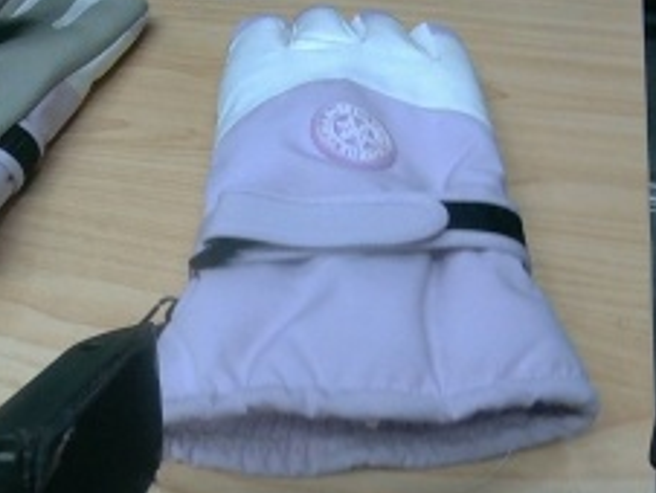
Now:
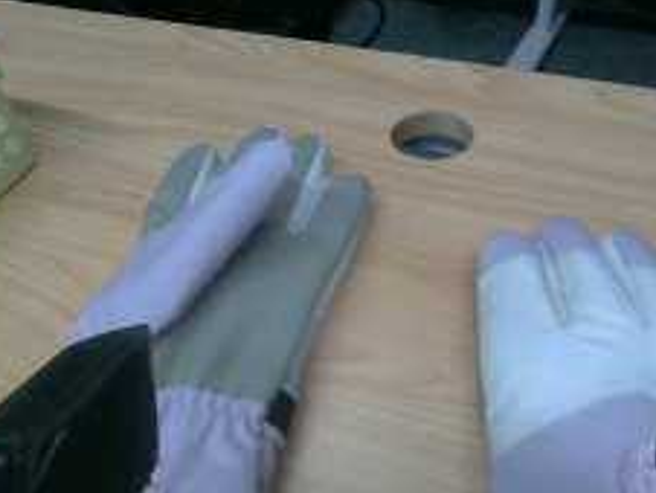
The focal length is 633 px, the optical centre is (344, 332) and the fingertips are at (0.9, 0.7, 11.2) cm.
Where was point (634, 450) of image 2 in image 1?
[328, 108]
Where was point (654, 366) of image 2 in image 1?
[363, 64]
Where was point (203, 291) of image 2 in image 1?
out of view
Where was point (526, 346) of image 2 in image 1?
[250, 65]
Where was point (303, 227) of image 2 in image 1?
[68, 23]
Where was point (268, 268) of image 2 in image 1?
[23, 46]
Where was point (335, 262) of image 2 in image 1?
[97, 48]
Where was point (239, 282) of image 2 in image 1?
out of view
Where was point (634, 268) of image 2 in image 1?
[371, 23]
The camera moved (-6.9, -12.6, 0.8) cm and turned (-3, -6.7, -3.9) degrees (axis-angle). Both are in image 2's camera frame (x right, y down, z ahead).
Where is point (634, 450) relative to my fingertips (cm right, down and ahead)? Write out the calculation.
In image 1: (328, 108)
Lens distortion: small
With the camera's turn undone = (328, 108) rotated by (3, 6.7, 3.9) degrees = (419, 71)
Shift in y = 71 - 450 = -379 px
Pixels from centre = 71 - 332 = -261 px
Depth = (focal length * move down - pixels from centre * move ahead) / shift = (633 * (-12.6) - (-261) * 0.8) / (-379) = (-7975.8 - (-208.8)) / (-379) = -7767 / (-379) = 20.5 cm
Right of the camera = (x - centre x) * depth / focal length = (634 - 344) * 20.5 / 633 = 9.4 cm
Down from the camera = (y - centre y) * depth / focal length = (450 - 332) * 20.5 / 633 = 3.8 cm
Offset = (right, down, depth) - fingertips = (9.4, 3.8, 20.5) - (0.9, 0.7, 11.2) = (8.5, 3.1, 9.3) cm
Is that point where the fingertips would close? no
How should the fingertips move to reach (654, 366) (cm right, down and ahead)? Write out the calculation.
In image 1: (363, 64)
Lens distortion: small
With the camera's turn undone = (363, 64) rotated by (3, 6.7, 3.9) degrees = (459, 25)
Shift in y = 25 - 366 = -341 px
Pixels from centre = 25 - 332 = -307 px
Depth = (focal length * move down - pixels from centre * move ahead) / shift = (633 * (-12.6) - (-307) * 0.8) / (-341) = (-7975.8 - (-245.6)) / (-341) = -7730.2 / (-341) = 22.7 cm
Right of the camera = (x - centre x) * depth / focal length = (654 - 344) * 22.7 / 633 = 11.1 cm
Down from the camera = (y - centre y) * depth / focal length = (366 - 332) * 22.7 / 633 = 1.2 cm
Offset = (right, down, depth) - fingertips = (11.1, 1.2, 22.7) - (0.9, 0.7, 11.2) = (10.2, 0.5, 11.5) cm
Is that point where the fingertips would close? no
